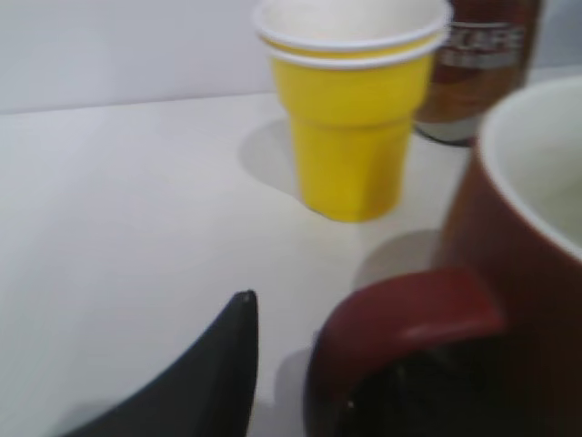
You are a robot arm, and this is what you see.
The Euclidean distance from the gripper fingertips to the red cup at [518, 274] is 5.9 cm.
